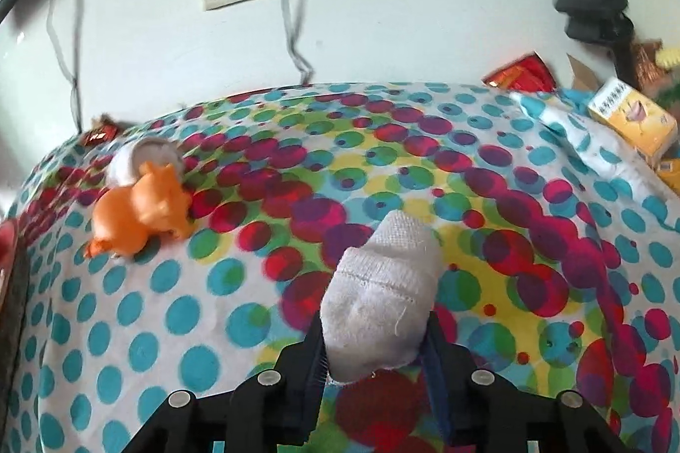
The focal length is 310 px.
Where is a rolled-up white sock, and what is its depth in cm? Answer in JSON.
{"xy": [376, 304], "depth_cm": 10.0}
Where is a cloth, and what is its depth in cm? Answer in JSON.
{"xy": [583, 278], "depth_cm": 14.4}
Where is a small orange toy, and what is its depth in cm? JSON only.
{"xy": [153, 206], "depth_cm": 14.6}
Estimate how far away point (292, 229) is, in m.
0.177
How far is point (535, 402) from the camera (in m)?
0.065
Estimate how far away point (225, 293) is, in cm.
15.0
